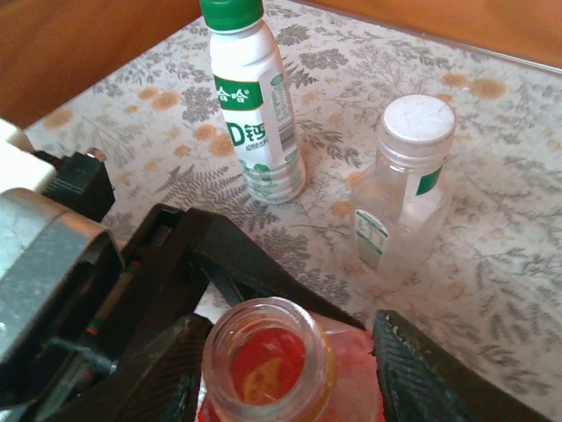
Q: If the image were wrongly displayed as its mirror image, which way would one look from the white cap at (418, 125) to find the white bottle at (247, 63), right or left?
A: right
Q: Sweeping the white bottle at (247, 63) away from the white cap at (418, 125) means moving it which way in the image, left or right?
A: left
